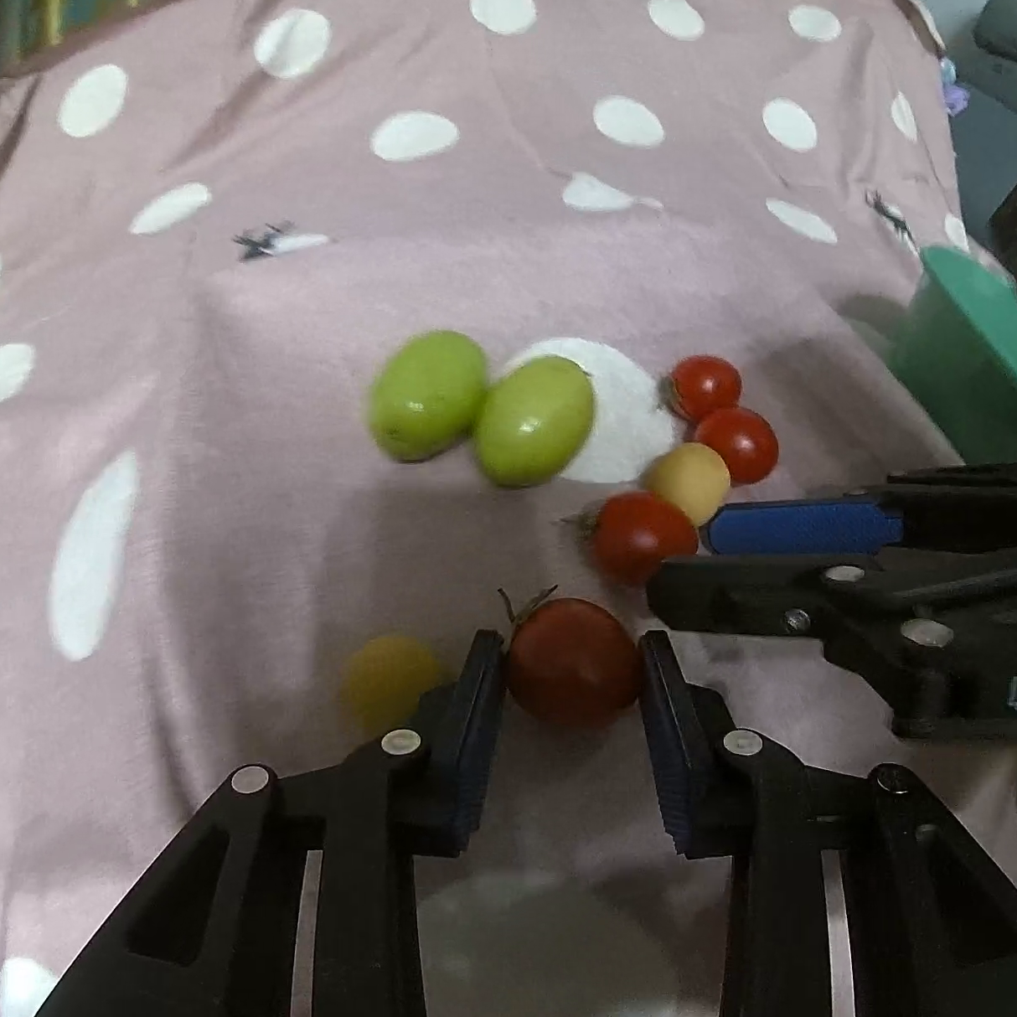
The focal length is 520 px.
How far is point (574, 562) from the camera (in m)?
0.157
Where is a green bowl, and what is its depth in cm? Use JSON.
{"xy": [979, 342], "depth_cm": 14.9}
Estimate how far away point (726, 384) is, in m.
0.183
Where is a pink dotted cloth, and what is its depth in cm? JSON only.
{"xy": [578, 217], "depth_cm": 22.7}
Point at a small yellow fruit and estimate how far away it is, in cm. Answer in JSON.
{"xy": [389, 678], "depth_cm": 11.6}
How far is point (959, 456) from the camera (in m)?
0.170
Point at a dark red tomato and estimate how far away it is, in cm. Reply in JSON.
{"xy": [573, 668], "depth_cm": 10.5}
